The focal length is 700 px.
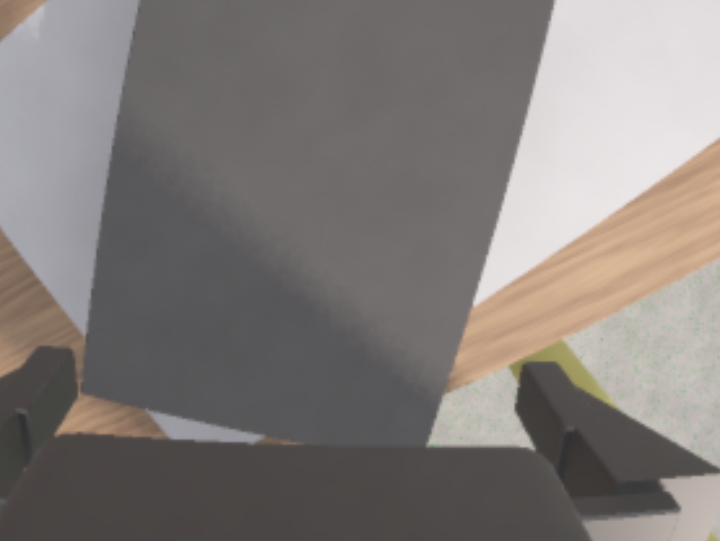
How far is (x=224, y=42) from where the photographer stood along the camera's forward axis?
0.912 feet

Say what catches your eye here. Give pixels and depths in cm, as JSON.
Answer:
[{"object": "box", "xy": [308, 167], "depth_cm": 29.6}]

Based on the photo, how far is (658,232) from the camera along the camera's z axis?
38.0 centimetres

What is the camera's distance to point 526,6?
28.0 centimetres

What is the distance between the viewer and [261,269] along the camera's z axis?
30.8 cm

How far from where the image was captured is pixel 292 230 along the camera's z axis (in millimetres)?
303

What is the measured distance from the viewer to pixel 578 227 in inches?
14.77

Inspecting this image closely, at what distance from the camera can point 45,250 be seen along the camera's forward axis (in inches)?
14.22

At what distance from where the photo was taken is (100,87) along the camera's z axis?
13.29 inches
